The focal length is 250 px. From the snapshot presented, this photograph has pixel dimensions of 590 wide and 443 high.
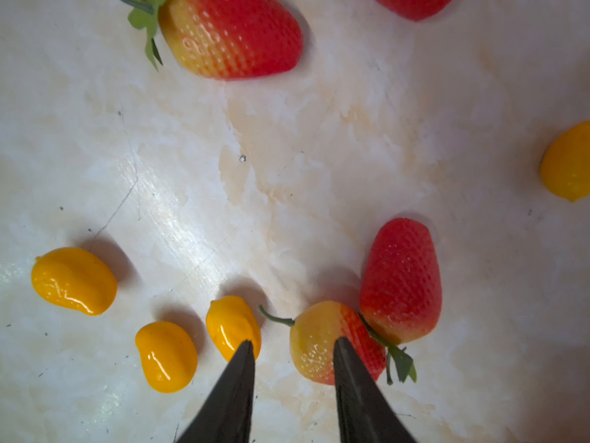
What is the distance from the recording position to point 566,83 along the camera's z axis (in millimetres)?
130

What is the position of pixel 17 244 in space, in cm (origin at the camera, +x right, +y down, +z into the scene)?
(-15.4, 1.2, 13.7)

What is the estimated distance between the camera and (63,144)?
12.7cm

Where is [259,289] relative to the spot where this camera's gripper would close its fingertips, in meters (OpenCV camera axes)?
(-0.022, -0.011, 0.050)

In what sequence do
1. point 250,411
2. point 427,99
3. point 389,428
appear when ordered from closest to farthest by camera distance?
point 389,428 → point 250,411 → point 427,99

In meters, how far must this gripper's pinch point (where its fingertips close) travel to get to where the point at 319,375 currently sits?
0.039

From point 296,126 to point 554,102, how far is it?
0.460 ft

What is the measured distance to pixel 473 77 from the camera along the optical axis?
12.8cm

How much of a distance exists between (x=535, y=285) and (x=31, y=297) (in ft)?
0.981

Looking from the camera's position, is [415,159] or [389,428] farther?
[415,159]

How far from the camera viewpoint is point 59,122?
125mm

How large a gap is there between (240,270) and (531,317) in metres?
0.183

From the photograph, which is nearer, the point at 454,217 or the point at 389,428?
the point at 389,428

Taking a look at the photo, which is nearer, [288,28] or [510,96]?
[288,28]

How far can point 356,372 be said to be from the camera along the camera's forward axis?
0.263ft

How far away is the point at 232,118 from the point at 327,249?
8.4 centimetres

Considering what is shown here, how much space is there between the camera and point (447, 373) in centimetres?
16.2

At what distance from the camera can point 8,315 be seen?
14.5 centimetres

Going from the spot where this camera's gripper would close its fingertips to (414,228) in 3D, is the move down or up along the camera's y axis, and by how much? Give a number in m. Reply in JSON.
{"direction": "up", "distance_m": 0.045}

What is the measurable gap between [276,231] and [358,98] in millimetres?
79

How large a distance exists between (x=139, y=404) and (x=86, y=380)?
3.4cm

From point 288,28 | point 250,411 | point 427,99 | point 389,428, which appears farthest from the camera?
point 427,99

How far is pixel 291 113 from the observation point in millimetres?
128

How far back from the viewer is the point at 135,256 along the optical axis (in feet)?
0.460

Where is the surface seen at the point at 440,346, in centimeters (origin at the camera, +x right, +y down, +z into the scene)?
(9.2, 7.3, 15.8)

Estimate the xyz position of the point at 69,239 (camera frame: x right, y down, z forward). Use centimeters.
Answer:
(-12.5, 0.9, 13.7)

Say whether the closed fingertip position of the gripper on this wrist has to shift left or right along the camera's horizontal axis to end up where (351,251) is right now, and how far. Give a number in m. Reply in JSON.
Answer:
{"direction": "right", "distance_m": 0.032}
